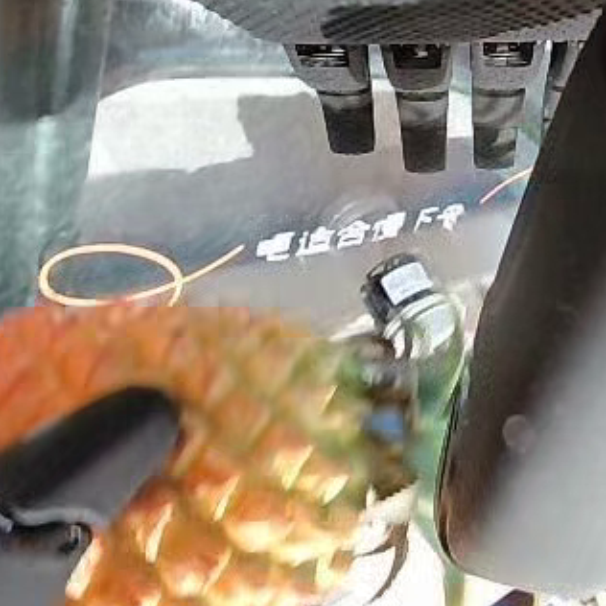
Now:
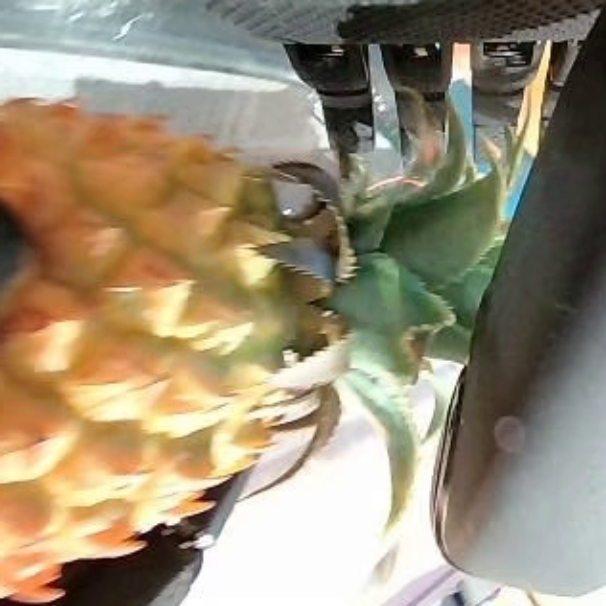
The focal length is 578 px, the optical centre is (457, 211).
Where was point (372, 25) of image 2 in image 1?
on the gripper
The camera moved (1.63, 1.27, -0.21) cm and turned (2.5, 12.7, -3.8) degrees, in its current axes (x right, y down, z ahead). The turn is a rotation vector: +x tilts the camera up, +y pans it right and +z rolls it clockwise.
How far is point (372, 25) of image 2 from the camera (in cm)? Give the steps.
Same point in image 1: it moves with the camera, so can't triangulate
Depth ≈ 9.0 cm
